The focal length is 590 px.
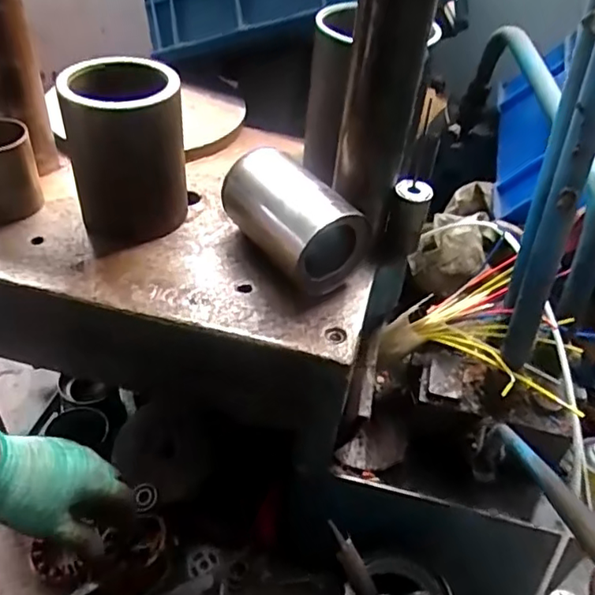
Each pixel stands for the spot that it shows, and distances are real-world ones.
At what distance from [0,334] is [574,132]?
1.936 ft

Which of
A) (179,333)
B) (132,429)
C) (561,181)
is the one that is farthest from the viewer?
(132,429)

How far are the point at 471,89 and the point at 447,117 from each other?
0.052m

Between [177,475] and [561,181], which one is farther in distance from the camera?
[177,475]

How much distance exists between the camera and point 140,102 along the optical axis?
1.741ft

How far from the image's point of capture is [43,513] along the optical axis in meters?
0.498

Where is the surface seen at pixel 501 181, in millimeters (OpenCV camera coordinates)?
(280, -159, 814)

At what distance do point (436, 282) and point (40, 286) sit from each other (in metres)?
0.457

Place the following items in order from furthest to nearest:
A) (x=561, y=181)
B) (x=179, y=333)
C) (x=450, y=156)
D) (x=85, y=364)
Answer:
(x=450, y=156) → (x=85, y=364) → (x=179, y=333) → (x=561, y=181)

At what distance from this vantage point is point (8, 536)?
817 millimetres

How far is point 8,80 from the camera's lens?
69.9 centimetres

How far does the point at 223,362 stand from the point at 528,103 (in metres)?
0.574

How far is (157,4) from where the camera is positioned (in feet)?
2.600

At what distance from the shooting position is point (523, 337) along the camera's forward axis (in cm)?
56.8

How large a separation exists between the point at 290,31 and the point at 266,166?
30.3cm

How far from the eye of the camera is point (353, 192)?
1.996 ft

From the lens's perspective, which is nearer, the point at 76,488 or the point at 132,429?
the point at 76,488

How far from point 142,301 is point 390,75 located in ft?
0.999

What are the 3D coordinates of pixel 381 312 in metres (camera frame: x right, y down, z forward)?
(0.096, 0.017, 0.679)

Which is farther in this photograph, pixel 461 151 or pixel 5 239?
pixel 461 151

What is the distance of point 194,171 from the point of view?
728 millimetres

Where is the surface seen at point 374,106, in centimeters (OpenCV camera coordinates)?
(7.1, -17.7, 55.0)

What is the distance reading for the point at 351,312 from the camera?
0.568 metres
